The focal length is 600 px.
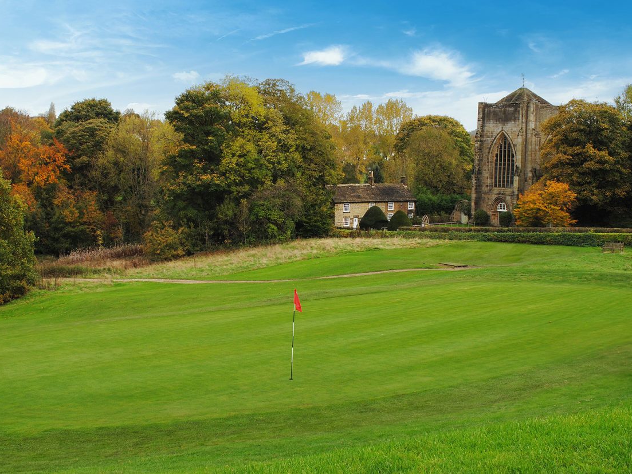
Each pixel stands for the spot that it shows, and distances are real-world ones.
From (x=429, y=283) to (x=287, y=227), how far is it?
2810 cm

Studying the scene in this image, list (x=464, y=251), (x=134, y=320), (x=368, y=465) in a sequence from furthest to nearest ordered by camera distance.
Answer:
(x=464, y=251), (x=134, y=320), (x=368, y=465)

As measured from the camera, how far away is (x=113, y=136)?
64.0 metres

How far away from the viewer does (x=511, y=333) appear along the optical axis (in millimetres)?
17469

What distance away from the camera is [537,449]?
774 centimetres

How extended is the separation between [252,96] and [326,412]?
48.0m

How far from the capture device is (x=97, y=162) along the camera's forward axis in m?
64.8

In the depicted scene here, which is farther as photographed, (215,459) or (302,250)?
(302,250)

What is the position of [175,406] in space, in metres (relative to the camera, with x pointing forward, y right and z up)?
(12.34, -2.89, -3.47)

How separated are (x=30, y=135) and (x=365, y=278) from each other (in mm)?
45076

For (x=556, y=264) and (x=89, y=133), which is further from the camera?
(x=89, y=133)

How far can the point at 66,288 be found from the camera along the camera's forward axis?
3606 centimetres

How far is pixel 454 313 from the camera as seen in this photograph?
66.5 feet

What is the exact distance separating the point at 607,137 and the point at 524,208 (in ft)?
38.7

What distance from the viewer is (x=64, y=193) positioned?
61.7 metres

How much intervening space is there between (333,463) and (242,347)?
350 inches

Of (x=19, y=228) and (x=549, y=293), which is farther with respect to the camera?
(x=19, y=228)

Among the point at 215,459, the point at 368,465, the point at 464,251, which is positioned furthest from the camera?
the point at 464,251

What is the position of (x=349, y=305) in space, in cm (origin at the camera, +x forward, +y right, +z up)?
(2287, 129, -261)

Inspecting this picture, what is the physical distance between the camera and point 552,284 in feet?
89.1

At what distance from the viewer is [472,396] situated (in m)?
12.5

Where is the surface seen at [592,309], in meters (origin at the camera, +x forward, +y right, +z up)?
(20.71, 9.62, -2.53)

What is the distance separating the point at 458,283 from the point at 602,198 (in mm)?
37111
